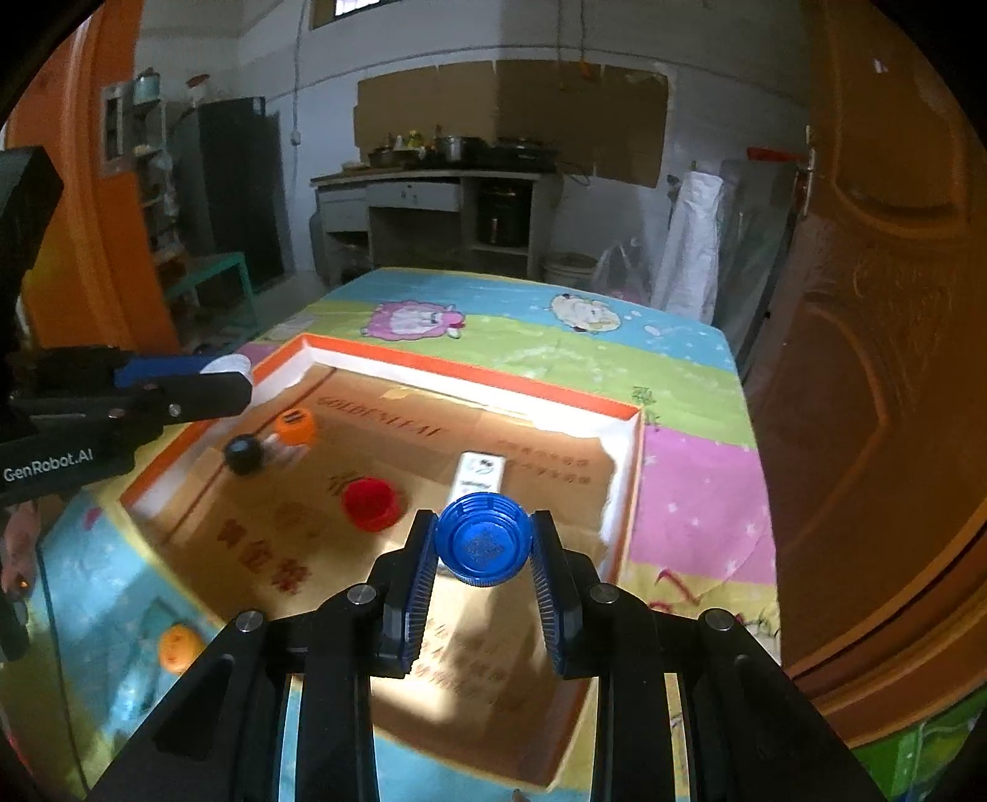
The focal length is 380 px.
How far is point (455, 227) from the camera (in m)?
1.664
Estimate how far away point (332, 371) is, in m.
0.328
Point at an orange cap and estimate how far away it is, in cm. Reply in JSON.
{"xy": [295, 427], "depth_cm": 24.3}
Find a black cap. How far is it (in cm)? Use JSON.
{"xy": [244, 454], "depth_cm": 22.2}
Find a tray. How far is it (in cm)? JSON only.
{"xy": [482, 374], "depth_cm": 27.6}
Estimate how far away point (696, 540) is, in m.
0.202
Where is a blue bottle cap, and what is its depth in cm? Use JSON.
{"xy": [483, 546], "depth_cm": 11.3}
